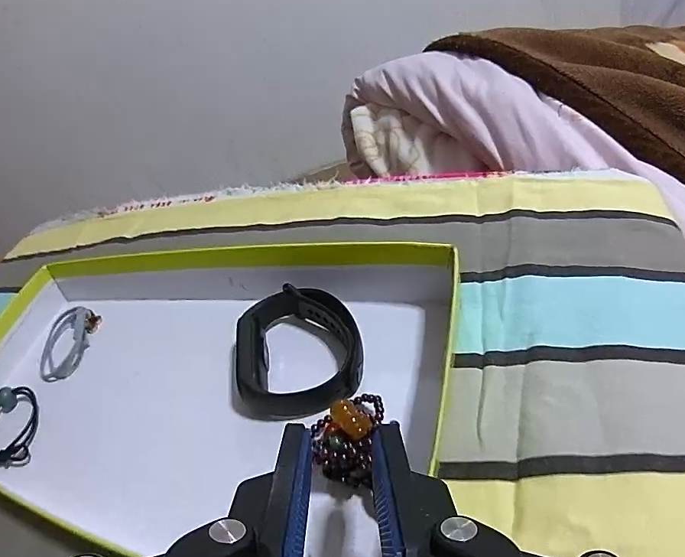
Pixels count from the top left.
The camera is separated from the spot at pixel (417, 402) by 0.181 m.
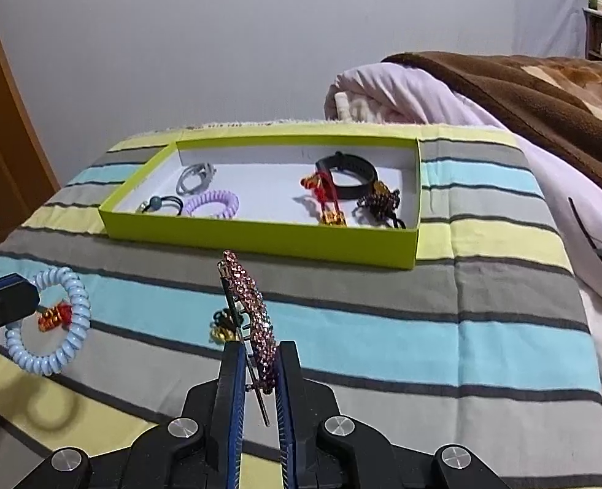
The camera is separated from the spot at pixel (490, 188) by 0.322 m.
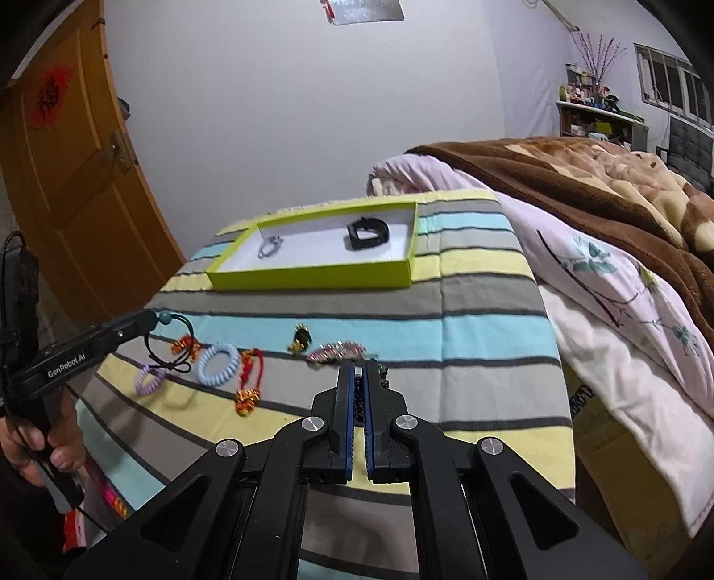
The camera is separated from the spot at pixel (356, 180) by 1.390 m.
